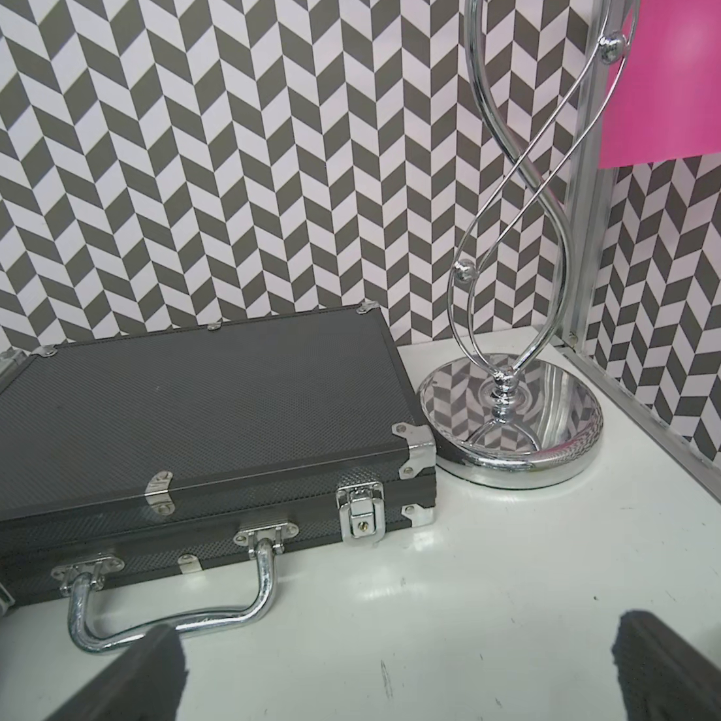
TCP lateral offset to the chrome handle @ (202, 621) = left by 8.3 centimeters
TCP lateral offset to the large ribbed black case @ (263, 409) = left by 6.3 centimeters
the large ribbed black case distance along gripper axis = 21.3 centimeters
depth to the chrome handle @ (202, 621) = 24.7 centimeters
